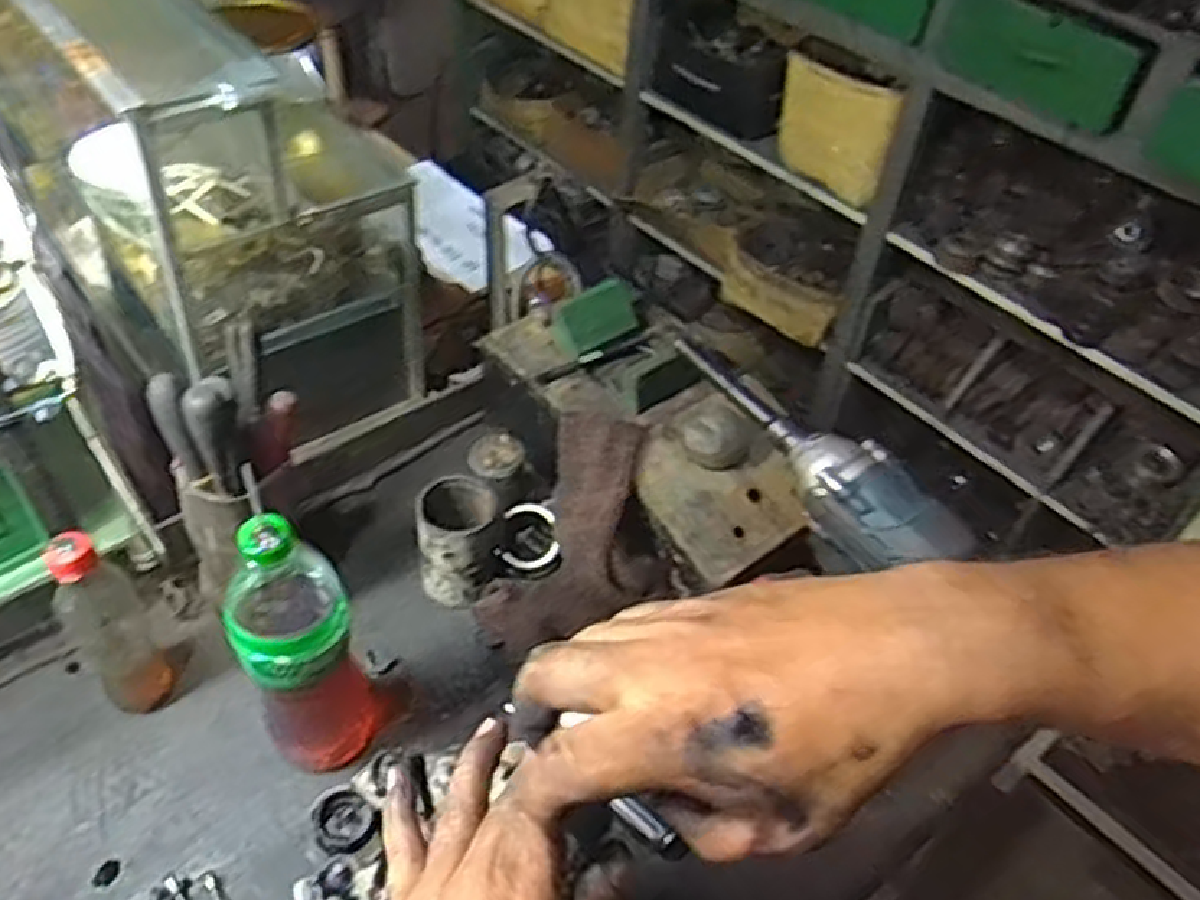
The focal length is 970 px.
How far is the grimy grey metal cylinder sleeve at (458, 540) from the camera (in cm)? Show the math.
Edges: (458, 473), (458, 608)
Actual size ~ 12.1 cm
Size in pixels = 608 - 473 = 135 px
Distance = focal length * actual size / size in pixels = 970 * 12.1 / 135 = 86.9 cm
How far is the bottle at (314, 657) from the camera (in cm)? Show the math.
Edges: (242, 523), (352, 762)
Actual size ~ 18.7 cm
Size in pixels = sqrt((352 - 242)**2 + (762 - 523)**2) = 263 px
Distance = focal length * actual size / size in pixels = 970 * 18.7 / 263 = 69.0 cm
